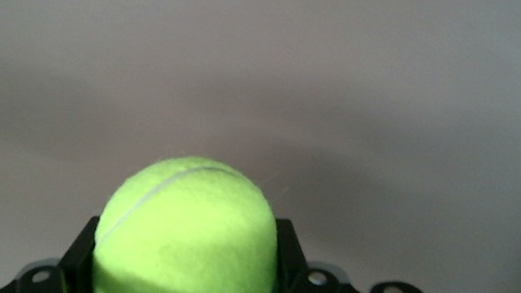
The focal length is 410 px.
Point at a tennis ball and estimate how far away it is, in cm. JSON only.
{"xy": [183, 270], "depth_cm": 12.1}
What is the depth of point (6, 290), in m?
0.108
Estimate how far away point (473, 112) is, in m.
0.306
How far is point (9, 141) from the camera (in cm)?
32.9
